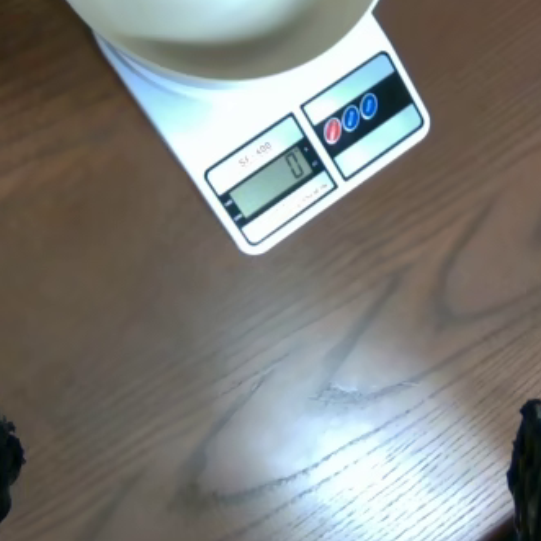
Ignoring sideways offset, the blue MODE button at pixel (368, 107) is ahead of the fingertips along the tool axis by 27.3 centimetres.
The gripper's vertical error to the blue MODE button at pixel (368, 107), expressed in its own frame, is 0.9 centimetres up.
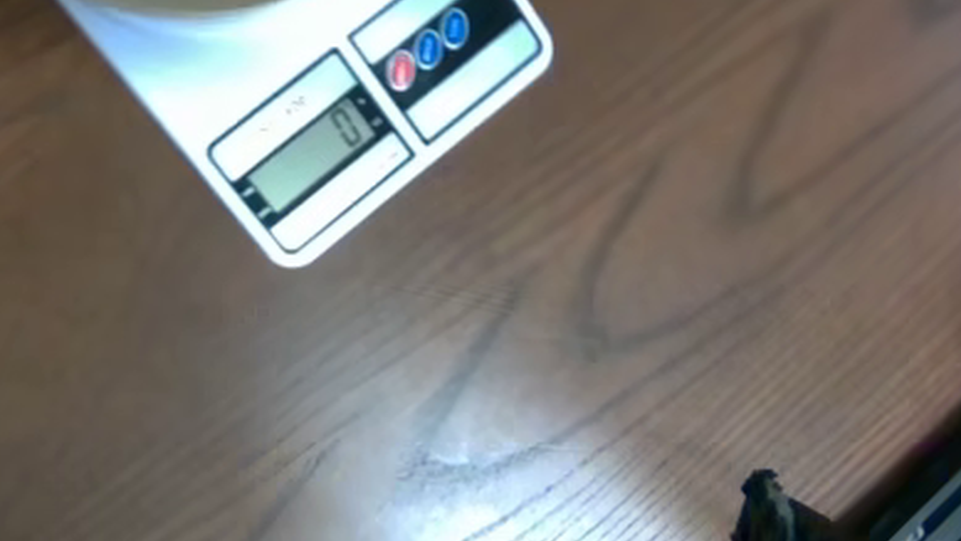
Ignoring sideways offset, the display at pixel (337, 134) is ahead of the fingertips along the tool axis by 24.4 centimetres.
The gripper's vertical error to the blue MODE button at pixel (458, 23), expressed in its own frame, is 1.2 centimetres up.
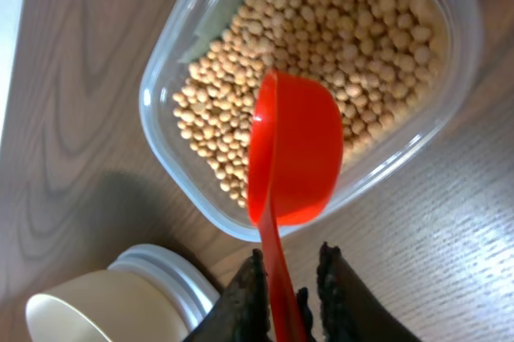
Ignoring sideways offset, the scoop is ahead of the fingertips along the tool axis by 3.6 centimetres.
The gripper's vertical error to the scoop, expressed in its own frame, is 2.9 centimetres up.
